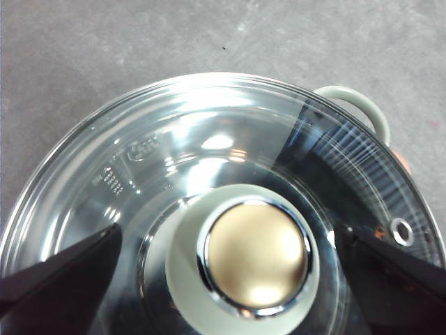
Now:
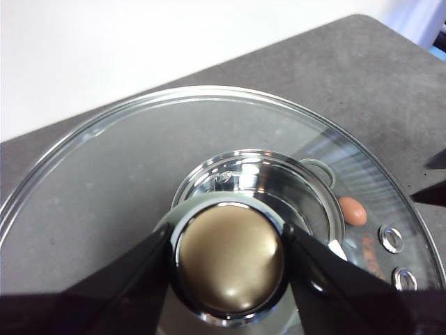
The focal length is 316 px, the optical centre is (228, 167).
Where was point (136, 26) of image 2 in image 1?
out of view
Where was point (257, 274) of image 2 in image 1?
moved
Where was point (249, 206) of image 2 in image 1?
moved
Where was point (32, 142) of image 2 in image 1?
out of view
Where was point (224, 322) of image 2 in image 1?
moved
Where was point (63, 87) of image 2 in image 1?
out of view
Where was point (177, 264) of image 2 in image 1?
on the gripper
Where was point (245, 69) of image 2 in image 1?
out of view
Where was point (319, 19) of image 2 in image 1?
out of view
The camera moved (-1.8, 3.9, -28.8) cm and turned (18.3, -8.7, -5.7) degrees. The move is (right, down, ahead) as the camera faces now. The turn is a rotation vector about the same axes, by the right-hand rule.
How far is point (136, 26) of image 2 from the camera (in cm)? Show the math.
Match in image 1: out of view, so can't triangulate
Estimated depth ≈ 63.2 cm
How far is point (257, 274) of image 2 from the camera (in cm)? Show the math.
Match in image 1: it moved, so can't triangulate
Estimated depth ≈ 10.2 cm
